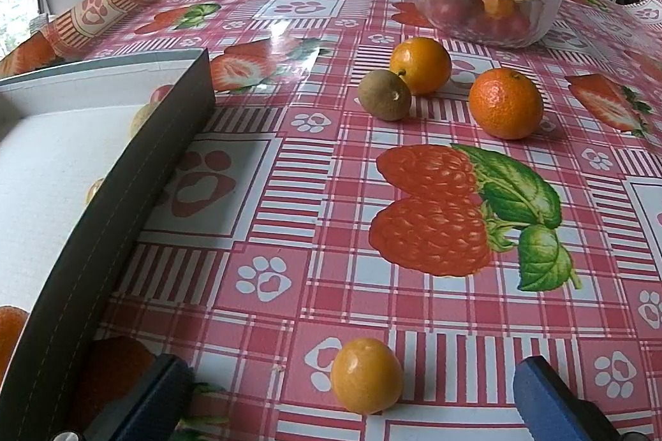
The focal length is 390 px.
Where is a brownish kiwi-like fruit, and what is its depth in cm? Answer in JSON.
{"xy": [384, 93], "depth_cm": 17.8}
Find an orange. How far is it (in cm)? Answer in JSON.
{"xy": [505, 102], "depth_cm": 16.7}
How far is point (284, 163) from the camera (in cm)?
17.1
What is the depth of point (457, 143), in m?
0.183
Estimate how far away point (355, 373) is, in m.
0.097
